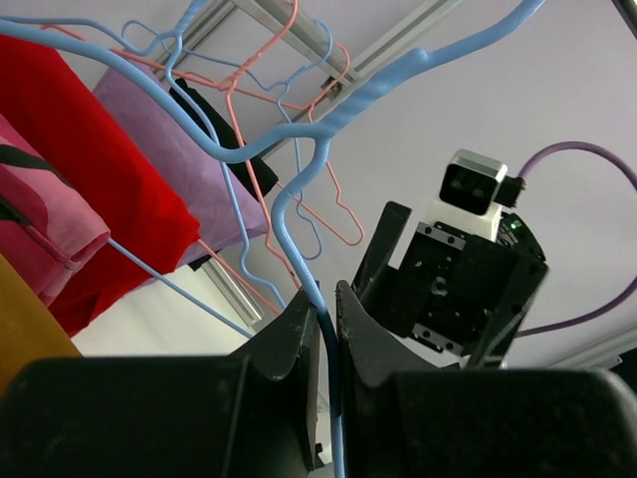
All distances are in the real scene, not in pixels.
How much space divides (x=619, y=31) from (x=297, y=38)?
0.614m

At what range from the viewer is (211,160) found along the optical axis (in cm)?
52.0

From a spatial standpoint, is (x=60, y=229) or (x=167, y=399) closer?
(x=167, y=399)

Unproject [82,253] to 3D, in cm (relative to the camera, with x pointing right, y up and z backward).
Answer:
(-18.8, -1.1, -30.0)

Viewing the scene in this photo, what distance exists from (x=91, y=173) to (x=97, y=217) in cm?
9.9

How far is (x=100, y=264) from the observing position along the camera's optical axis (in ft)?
1.238

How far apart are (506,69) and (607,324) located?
0.546 meters

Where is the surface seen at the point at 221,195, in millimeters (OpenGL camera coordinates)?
(-135, 58, -515)

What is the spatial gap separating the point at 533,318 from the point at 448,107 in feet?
1.533

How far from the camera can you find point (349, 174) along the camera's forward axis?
0.815m

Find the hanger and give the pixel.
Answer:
[398,70]

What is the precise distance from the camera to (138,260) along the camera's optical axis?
13.17 inches

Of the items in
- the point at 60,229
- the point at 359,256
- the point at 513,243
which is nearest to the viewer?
the point at 60,229

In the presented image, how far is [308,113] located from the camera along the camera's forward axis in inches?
29.90

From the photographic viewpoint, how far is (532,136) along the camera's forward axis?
0.725 meters

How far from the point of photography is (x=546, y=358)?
2.696 ft

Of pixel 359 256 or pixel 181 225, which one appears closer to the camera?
pixel 181 225

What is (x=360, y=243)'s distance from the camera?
2.803 feet
